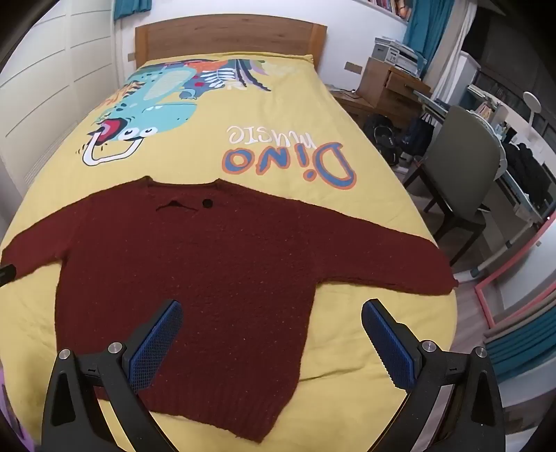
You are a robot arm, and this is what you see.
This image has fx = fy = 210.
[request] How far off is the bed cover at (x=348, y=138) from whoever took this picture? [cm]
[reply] 72.0 cm.
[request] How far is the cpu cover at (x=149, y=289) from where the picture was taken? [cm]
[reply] Not in the image.
